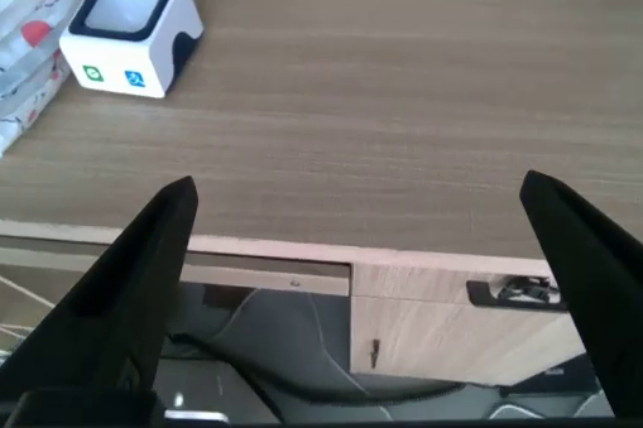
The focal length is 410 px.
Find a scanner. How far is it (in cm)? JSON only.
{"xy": [128, 41], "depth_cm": 36.7}
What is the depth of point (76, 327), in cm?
7.4
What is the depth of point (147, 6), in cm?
40.1
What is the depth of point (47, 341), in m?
0.071
